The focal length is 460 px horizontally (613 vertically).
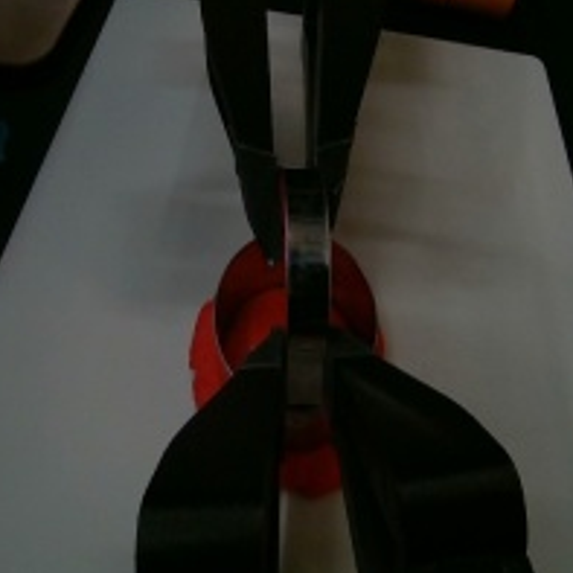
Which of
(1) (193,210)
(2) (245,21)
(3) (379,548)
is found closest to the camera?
(3) (379,548)

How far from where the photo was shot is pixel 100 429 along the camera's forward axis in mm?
156

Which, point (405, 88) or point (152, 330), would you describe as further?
point (405, 88)

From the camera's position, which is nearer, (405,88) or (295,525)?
(295,525)

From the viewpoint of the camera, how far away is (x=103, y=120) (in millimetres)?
208

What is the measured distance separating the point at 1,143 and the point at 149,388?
11.3cm

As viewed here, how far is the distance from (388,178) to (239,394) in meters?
0.125

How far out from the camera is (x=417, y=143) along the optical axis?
0.216m

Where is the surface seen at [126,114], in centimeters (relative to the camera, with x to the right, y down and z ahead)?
(-7.4, -5.9, 21.1)

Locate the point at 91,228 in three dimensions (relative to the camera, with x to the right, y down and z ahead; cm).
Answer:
(-7.9, -1.8, 18.6)

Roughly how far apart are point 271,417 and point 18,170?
0.525 ft

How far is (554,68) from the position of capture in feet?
0.806

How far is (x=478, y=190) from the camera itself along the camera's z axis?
0.680ft

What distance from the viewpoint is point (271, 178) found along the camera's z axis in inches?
5.80

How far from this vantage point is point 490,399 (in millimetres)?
170

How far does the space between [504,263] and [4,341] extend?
0.657 ft

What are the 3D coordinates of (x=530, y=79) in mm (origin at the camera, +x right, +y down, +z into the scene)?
(131, -83, 240)

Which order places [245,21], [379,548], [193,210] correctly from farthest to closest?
[193,210] > [245,21] > [379,548]

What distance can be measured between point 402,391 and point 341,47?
0.087m

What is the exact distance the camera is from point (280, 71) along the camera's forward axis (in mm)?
229

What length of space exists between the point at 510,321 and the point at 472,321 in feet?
0.053

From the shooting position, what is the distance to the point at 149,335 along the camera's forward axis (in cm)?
17.1

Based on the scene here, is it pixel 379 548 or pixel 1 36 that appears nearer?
pixel 379 548
